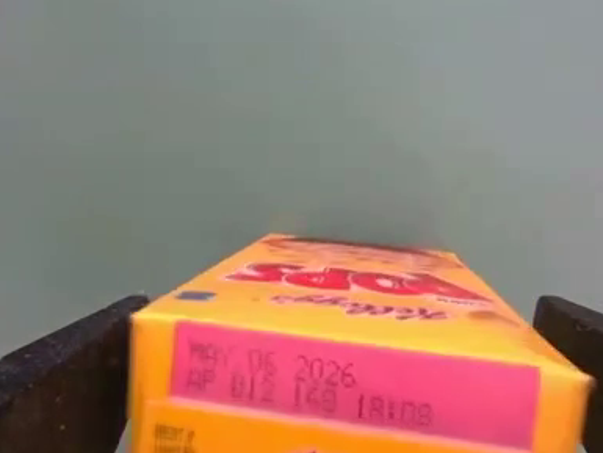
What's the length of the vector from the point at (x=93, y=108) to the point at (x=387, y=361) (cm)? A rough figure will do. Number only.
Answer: 17
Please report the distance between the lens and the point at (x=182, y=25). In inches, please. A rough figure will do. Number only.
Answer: 7
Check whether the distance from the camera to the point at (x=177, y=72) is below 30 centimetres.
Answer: Yes
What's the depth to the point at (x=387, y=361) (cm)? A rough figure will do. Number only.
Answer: 7
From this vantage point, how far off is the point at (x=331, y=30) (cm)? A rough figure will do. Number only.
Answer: 18
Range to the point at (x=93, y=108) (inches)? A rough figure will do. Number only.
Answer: 8
